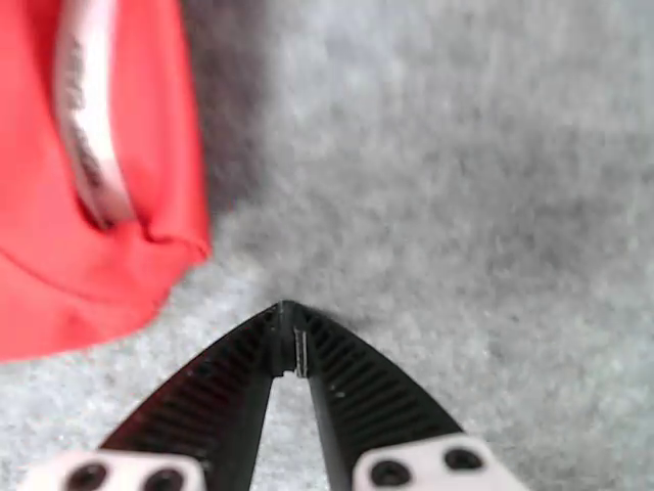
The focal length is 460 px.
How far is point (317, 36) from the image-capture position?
0.296 ft

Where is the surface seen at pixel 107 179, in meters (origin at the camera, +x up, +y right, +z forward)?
(0.013, -0.044, 0.098)

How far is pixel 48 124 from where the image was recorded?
0.09 m

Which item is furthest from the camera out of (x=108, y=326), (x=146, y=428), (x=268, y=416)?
(x=268, y=416)

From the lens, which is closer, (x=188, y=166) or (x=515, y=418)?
(x=188, y=166)

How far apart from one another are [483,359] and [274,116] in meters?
0.09

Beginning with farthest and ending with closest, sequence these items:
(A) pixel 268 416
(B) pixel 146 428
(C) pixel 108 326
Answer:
(A) pixel 268 416, (C) pixel 108 326, (B) pixel 146 428

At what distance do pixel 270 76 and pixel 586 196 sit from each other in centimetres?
7.6

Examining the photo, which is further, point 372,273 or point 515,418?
point 515,418

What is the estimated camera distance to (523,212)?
10.8 centimetres

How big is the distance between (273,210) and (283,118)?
21 millimetres

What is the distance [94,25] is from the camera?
0.09m

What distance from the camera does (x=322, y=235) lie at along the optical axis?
0.11m

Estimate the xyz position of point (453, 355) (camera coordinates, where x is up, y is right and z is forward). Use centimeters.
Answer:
(-3.1, 3.8, 12.8)

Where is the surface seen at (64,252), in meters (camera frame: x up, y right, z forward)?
(-0.002, -0.053, 0.099)

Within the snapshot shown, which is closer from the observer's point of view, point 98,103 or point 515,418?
point 98,103

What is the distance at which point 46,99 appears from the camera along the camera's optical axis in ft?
0.29

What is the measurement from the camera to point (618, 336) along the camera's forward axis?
125 mm

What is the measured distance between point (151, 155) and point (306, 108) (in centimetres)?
3.3

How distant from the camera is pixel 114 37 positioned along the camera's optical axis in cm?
8.5

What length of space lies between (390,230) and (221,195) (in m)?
0.04

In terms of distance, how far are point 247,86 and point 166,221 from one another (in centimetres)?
3.2

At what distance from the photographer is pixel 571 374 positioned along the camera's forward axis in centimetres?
13.2
